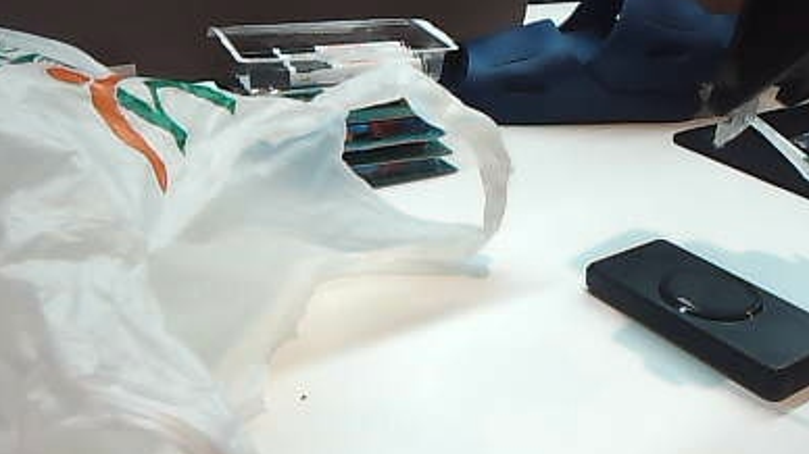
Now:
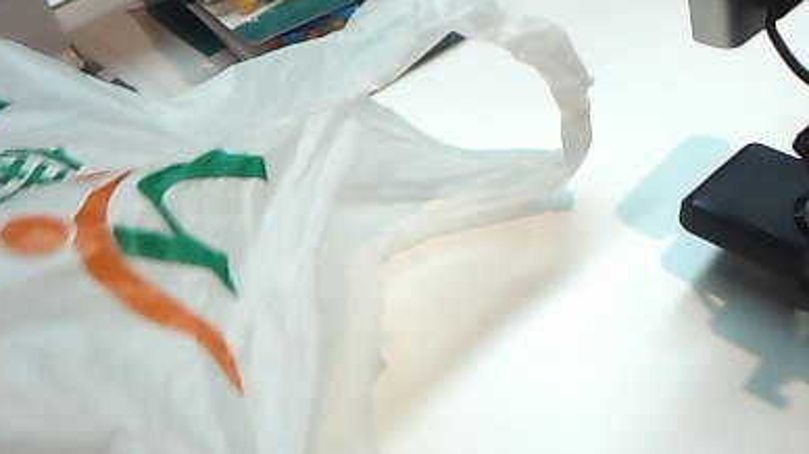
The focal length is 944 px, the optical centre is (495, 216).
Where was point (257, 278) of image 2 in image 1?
[202, 153]
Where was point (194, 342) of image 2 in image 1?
[144, 157]
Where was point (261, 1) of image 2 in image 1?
hidden
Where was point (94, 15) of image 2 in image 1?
hidden
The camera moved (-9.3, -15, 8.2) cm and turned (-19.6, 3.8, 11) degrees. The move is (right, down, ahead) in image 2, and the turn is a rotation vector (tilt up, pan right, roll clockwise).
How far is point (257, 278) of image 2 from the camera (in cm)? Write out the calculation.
Match in image 1: (202, 153)
Lens distortion: small
Without the rotation = (202, 153) rotated by (19.6, -3.8, -11) degrees = (66, -124)
Shift in y = -124 - 278 = -402 px
Pixels from centre = -124 - 216 = -340 px
Depth = (focal length · move down - pixels from centre · move ahead) / shift = (944 · (-15) - (-340) · 8.2) / (-402) = (-14160 - (-2788)) / (-402) = -11372 / (-402) = 28.3 cm
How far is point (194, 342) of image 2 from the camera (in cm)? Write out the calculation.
Match in image 1: (144, 157)
Lens distortion: small
Without the rotation = (144, 157) rotated by (19.6, -3.8, -11) degrees = (3, -108)
Shift in y = -108 - 342 = -450 px
Pixels from centre = -108 - 216 = -324 px
Depth = (focal length · move down - pixels from centre · move ahead) / shift = (944 · (-15) - (-324) · 8.2) / (-450) = (-14160 - (-2656.8)) / (-450) = -11503.2 / (-450) = 25.6 cm
